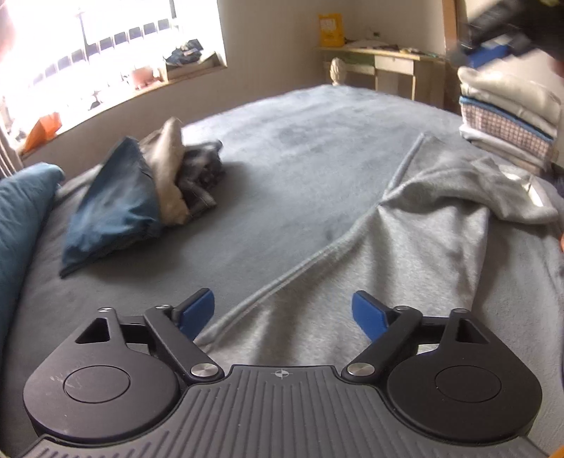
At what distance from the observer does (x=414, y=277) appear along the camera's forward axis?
283mm

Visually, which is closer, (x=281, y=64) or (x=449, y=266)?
(x=449, y=266)

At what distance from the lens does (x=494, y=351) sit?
0.056m

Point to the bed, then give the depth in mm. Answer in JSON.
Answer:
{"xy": [282, 148], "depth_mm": 587}

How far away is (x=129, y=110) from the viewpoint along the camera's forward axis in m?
1.187

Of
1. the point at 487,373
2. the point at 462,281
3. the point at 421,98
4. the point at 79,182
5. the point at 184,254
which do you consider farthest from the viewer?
the point at 421,98

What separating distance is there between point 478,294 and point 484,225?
11.1 cm

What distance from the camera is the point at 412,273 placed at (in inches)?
11.31

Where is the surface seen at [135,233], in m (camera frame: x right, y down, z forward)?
(-0.221, 0.004, 0.351)

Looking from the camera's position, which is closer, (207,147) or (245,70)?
(207,147)

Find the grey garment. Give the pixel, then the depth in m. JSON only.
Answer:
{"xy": [405, 246], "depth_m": 0.318}

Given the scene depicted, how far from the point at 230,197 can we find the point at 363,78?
5.085 feet

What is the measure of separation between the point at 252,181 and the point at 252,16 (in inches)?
57.85

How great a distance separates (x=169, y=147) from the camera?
1.425 feet

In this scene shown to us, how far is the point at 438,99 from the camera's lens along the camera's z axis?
1.341m

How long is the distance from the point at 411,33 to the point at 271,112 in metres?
1.384

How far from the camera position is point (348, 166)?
1.623ft

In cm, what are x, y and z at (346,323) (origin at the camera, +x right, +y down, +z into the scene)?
(6.4, 9.4, 25.3)

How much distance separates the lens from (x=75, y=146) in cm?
107.4
